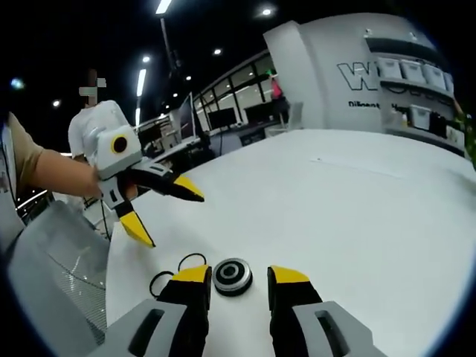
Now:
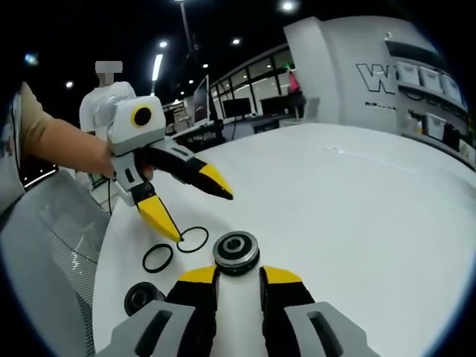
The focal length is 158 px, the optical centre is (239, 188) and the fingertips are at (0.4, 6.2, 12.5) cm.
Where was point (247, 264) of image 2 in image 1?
[242, 287]
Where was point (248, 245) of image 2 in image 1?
[241, 271]
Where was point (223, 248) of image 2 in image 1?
[220, 274]
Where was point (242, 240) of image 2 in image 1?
[236, 267]
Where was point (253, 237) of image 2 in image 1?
[245, 263]
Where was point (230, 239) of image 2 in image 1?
[226, 266]
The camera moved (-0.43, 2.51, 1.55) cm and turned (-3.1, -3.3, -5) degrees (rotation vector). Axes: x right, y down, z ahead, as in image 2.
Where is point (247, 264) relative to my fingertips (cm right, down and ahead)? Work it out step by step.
Same point in image 1: (242, 287)
Lens distortion: too large to triangulate
Depth by eye ≈ 12.2 cm
Right of the camera ≈ 0.7 cm
Down from the camera ≈ 6.4 cm
Offset = (right, down, depth) − fingertips = (0.7, 6.4, 12.2) − (0.4, 6.2, 12.5) = (0.3, 0.2, -0.3) cm
Is that point where the fingertips would close? yes
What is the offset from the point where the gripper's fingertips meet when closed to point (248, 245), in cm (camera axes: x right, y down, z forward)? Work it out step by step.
Same point in image 1: (241, 271)
Lens distortion: too large to triangulate
Depth by eye ≈ 13.2 cm
Right of the camera = (x − centre x) × depth / focal length = (248 − 239) × 13.2 / 158 = 0.8 cm
Down from the camera = (y − centre y) × depth / focal length = (245 − 188) × 13.2 / 158 = 4.8 cm
Offset = (right, down, depth) − fingertips = (0.8, 4.8, 13.2) − (0.4, 6.2, 12.5) = (0.4, -1.4, 0.7) cm
Is that point where the fingertips would close? maybe
